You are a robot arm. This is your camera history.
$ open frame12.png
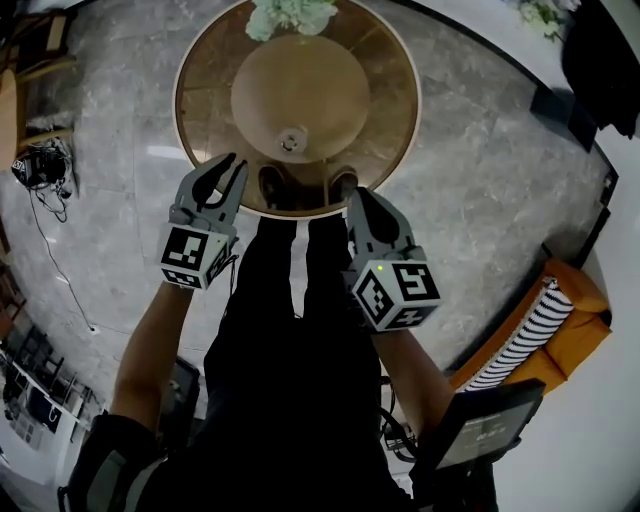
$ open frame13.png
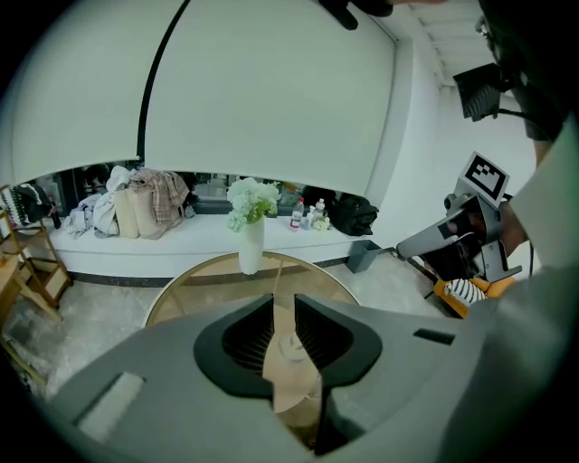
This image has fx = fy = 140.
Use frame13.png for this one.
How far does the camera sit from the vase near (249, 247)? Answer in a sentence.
Its depth is about 14.6 in.
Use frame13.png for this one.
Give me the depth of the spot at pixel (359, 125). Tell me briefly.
32.6 in.
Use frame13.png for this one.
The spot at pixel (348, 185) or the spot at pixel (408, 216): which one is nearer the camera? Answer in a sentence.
The spot at pixel (348, 185) is the nearer one.
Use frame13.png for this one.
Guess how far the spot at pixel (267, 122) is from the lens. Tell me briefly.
Depth: 25.4 in.
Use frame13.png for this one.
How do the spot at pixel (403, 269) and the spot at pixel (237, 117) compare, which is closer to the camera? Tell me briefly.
The spot at pixel (237, 117), I think.
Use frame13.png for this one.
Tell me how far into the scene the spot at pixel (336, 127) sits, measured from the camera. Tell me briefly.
30.9 in, roughly.
